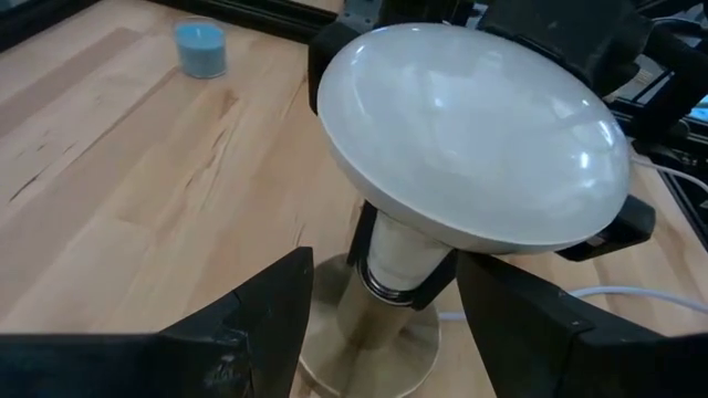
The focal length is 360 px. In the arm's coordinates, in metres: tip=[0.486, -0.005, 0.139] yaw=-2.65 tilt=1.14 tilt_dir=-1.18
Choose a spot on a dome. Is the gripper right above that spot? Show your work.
Dome: pixel (512, 189)
Going straight down, the gripper lands at: (390, 265)
Offset right in the picture: about 0.019 m
Offset up in the picture: about -0.003 m
Picture right, in the arm's axes = (cos(yaw), sin(yaw)) = (cos(-2.65), sin(-2.65)) = (-0.882, -0.472)
Picture up, in the arm's axes = (-sin(yaw), cos(yaw)) = (0.472, -0.882)
Move = offset right * picture right + offset up * picture up = 0.019 * (-0.882, -0.472) + (-0.003) * (0.472, -0.882) = (-0.018, -0.006) m
New position = tip + move = (0.486, -0.005) + (-0.018, -0.006) = (0.468, -0.011) m
Length of the move = sqrt((-0.018)^2 + (-0.006)^2) = 0.019 m
Lined up (within 0.02 m)? 0.019 < 0.02, so yes
